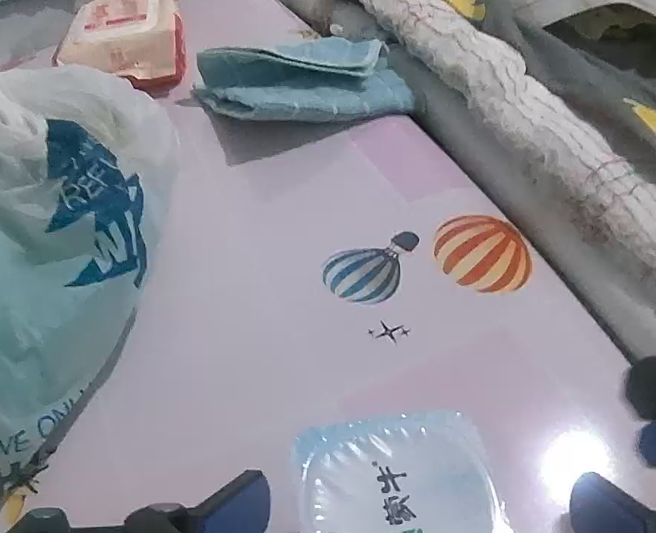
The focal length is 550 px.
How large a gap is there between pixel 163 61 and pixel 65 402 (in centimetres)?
32.2

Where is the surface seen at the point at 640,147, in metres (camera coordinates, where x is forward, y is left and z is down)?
(0.321, -0.202, -0.086)

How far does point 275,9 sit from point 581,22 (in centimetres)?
32.7

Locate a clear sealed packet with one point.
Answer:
[407,511]

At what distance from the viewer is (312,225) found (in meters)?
0.339

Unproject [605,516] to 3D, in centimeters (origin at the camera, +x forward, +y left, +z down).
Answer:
(10.2, -6.1, 5.4)

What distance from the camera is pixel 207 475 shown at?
0.225 meters

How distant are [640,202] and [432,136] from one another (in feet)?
0.561

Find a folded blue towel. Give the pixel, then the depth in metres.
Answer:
(297, 76), 0.416 metres

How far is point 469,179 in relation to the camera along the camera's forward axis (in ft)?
1.242

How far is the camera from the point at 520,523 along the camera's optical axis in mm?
211

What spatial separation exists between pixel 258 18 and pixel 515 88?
1.041ft

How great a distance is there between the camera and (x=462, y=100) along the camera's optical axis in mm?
391

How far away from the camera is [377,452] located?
0.448 ft

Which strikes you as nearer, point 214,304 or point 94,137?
point 94,137

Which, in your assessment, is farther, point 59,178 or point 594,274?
point 594,274

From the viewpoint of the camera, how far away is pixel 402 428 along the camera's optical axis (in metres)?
0.142

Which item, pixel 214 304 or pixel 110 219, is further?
pixel 214 304

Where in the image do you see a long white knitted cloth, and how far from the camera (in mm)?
(532, 127), 348 mm

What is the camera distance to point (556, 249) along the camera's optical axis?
0.326m
